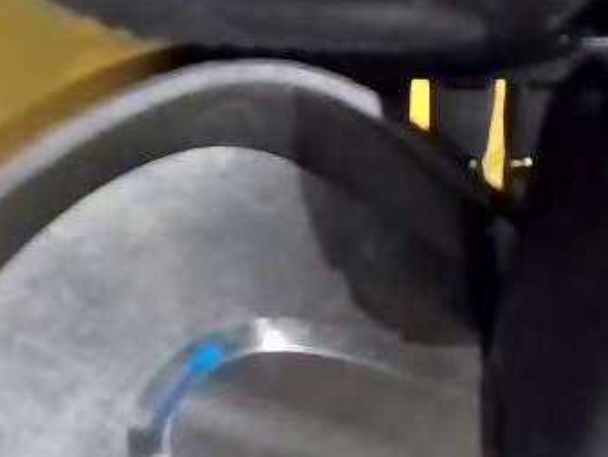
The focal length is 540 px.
Estimate how far the spot at <466, 414> lies from the spot at <172, 139> in the physical scene. Measure in inches.
2.5 inches
Between the spot at <428, 60> and the spot at <466, 414>, which is at greater depth?
the spot at <466, 414>
what depth is the spot at <172, 139> at
Measure in inches.
2.9 inches
Distance, the spot at <148, 396> to the spot at <428, 60> in inches?
2.5 inches
quick q: the spot at <401, 74> under 2 inches from the cam?
no
So how far away from us is the spot at <148, 396> in this picture in inches?
3.5 inches
Estimate the real-world distance between the spot at <345, 120> and the spot at <554, 215>. Measure in inches.
1.2 inches
